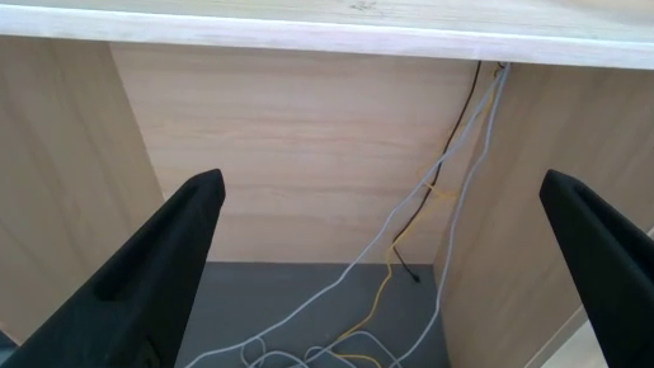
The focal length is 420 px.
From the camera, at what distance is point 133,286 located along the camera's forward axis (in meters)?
0.09

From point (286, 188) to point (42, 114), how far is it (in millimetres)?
526

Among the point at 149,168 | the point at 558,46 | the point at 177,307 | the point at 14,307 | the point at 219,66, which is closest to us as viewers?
the point at 177,307

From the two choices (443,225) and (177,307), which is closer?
(177,307)

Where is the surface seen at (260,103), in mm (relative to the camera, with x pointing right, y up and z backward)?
(-136, 164, -877)

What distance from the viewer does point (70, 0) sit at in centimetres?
29.3

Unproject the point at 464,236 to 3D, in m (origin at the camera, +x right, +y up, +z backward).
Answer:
(0.326, -0.128, -0.980)

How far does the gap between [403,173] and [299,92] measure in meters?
0.32

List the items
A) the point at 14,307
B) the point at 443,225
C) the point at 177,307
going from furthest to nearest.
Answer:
the point at 443,225 → the point at 14,307 → the point at 177,307

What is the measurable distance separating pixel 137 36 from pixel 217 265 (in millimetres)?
1014

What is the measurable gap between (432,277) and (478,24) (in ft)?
3.37

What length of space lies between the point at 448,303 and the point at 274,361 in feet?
1.57

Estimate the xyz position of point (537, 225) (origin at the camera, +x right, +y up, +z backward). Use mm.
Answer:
(344, -68, -665)

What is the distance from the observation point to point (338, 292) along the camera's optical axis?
1.18m

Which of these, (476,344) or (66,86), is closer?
(66,86)

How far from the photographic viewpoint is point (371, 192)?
1050 millimetres

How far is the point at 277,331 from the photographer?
3.643 feet

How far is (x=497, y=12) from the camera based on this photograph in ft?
0.97

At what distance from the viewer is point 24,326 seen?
0.64 meters

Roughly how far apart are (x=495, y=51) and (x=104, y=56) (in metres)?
0.73

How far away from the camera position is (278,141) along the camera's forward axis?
94.7 cm

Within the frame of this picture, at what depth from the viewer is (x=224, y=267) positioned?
1.23 m

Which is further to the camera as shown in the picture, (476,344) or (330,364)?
(330,364)
